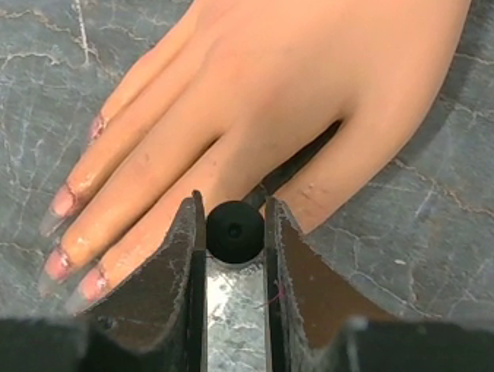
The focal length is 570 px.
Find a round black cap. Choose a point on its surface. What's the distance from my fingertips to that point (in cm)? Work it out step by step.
Where the fingertips would meet: pixel (241, 214), depth ≈ 14.9 cm
Round black cap: pixel (233, 224), depth ≈ 13.2 cm
Forward = object depth - fingertip depth = 13.2 - 14.9 = -1.7 cm
Right of the fingertips ≈ -0.2 cm
Down from the fingertips ≈ 0.0 cm
Distance = sqrt(forward^2 + right^2 + down^2) = sqrt((-1.7)^2 + (-0.2)^2 + 0.0^2) = 1.7 cm
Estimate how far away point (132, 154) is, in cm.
18.9
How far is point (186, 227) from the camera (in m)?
0.122
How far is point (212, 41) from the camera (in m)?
0.183
